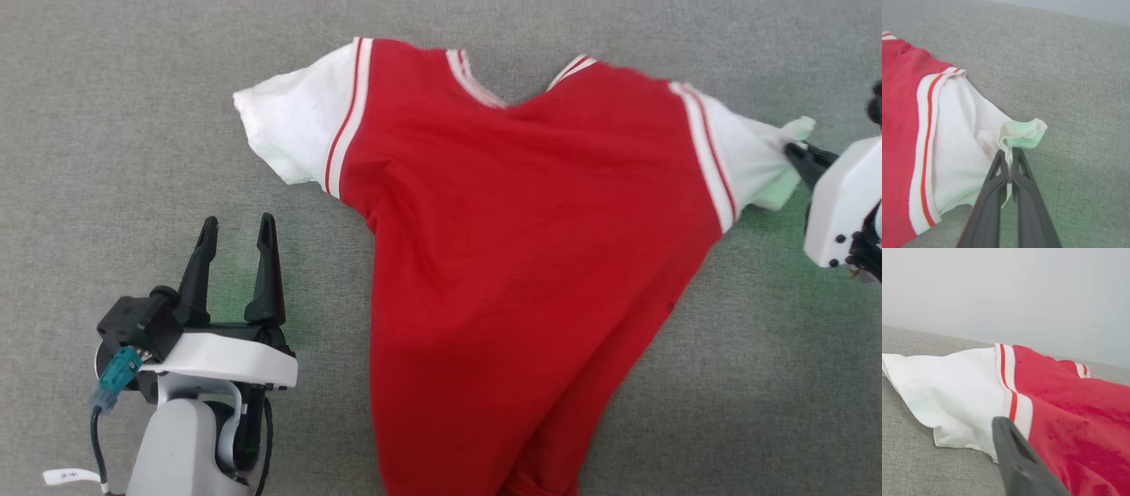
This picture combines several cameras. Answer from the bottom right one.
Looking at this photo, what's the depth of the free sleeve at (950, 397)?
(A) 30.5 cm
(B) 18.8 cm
B
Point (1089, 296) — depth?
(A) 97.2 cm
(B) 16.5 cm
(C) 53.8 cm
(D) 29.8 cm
C
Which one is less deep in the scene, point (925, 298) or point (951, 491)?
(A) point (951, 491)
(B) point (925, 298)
A
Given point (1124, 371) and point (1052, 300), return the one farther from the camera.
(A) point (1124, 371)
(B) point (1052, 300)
B
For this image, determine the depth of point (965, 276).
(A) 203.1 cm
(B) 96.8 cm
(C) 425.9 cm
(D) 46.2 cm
D
